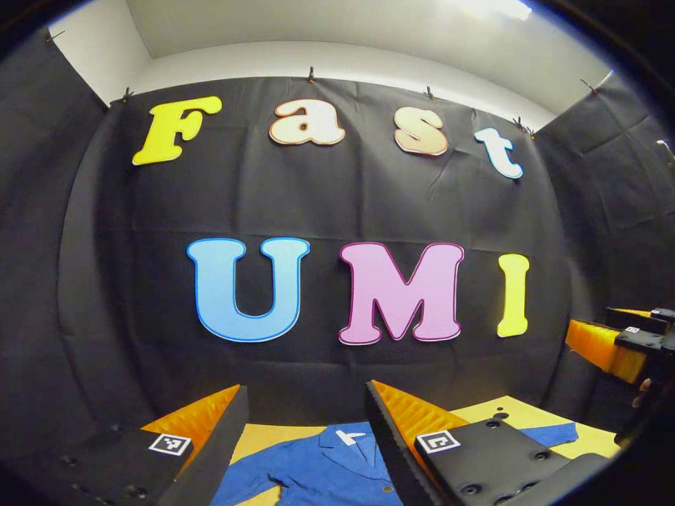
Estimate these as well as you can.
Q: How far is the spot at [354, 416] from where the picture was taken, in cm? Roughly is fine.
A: Maybe 65 centimetres.
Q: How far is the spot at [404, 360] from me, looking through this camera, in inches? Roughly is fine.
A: I'd say 26 inches.
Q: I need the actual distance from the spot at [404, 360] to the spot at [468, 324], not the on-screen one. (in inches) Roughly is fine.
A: The distance is about 9 inches.
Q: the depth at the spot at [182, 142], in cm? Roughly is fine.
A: Roughly 69 centimetres from the viewpoint.
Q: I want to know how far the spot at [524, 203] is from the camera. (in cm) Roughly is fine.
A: Somewhere near 76 centimetres.
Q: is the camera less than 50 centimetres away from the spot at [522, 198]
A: no
